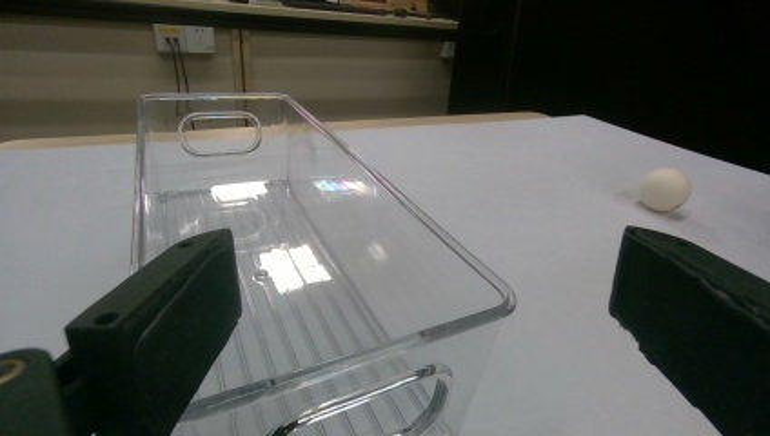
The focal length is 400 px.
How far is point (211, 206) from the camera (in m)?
0.289
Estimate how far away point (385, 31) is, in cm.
150.3
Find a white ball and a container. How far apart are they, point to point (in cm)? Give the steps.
White ball: pixel (667, 186), depth ≈ 34.3 cm
Container: pixel (396, 302), depth ≈ 19.2 cm
Difference in the image plane ≈ 25.2 cm
Depth difference = 34.3 − 19.2 = 15.1 cm
Distance = √(difference in the image plane² + depth difference²) = √(25.2² + 15.1²) = 29.4 cm
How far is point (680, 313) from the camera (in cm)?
6.6
